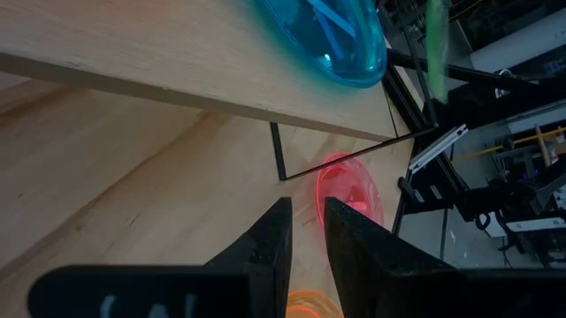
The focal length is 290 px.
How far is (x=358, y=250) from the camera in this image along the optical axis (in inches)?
2.75

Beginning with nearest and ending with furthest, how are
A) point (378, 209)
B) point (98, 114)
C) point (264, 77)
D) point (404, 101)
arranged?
1. point (264, 77)
2. point (98, 114)
3. point (378, 209)
4. point (404, 101)

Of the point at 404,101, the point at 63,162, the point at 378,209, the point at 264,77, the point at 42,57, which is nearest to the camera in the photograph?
the point at 42,57

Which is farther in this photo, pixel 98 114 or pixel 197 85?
pixel 98 114

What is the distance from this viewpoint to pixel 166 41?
4.63 inches

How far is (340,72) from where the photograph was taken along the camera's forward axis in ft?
0.63

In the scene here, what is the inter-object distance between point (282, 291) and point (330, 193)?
1.113ft

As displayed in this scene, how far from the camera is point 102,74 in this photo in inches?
3.81

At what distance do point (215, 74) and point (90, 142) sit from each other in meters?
0.15

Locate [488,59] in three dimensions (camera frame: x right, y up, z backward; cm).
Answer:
(307.9, 155.1, -428.6)

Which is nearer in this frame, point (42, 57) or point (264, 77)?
point (42, 57)

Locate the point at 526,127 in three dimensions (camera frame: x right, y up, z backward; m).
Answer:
(3.412, 0.487, -4.001)

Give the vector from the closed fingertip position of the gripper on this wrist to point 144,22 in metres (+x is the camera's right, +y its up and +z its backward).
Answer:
(-0.066, 0.075, -0.004)

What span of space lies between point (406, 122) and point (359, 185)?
328 millimetres

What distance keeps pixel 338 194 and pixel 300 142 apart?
3.83 inches

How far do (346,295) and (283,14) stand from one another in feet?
0.54

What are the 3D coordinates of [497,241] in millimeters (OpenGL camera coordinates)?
(3092, -1159, -4125)

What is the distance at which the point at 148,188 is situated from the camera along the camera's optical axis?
0.777 ft

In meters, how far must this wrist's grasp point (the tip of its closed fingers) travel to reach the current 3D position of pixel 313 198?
0.27

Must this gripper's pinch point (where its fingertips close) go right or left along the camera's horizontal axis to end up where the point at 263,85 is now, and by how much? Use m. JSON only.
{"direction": "left", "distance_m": 0.021}

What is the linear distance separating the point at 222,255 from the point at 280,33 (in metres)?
0.15

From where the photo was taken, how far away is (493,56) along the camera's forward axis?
4.25 m

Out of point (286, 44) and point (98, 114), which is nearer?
point (286, 44)

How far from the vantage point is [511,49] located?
4.11 m

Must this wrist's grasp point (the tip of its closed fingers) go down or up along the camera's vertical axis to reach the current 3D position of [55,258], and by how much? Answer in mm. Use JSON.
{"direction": "down", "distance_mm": 44}

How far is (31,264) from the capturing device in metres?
0.18

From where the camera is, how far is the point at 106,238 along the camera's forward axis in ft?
0.68
